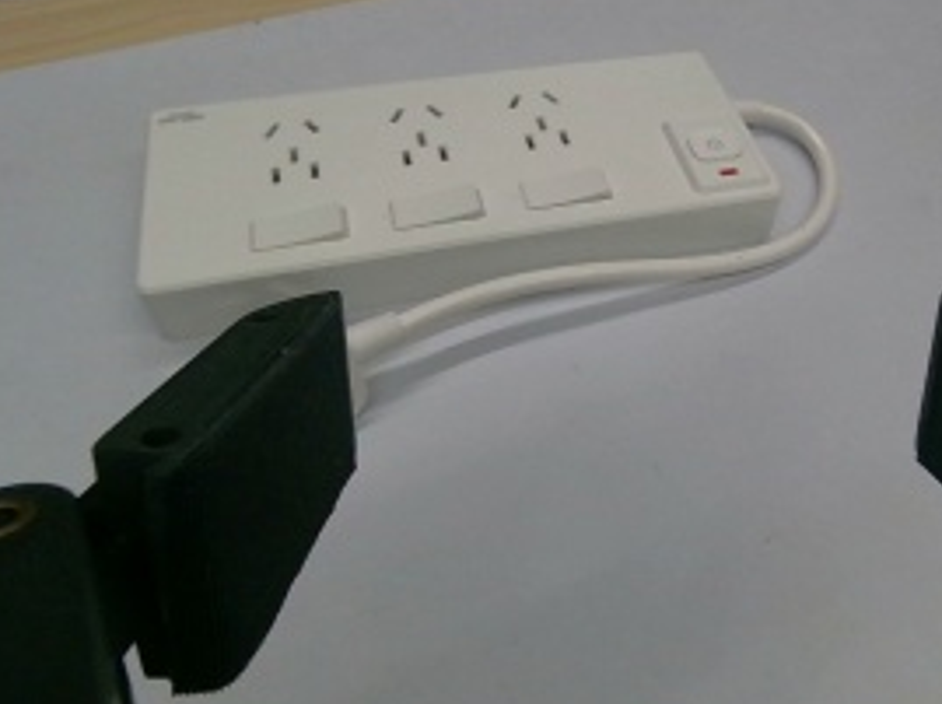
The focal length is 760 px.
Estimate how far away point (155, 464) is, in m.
0.068
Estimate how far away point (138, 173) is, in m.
0.285
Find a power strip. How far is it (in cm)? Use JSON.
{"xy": [393, 194], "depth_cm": 25.4}
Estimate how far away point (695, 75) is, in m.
0.303
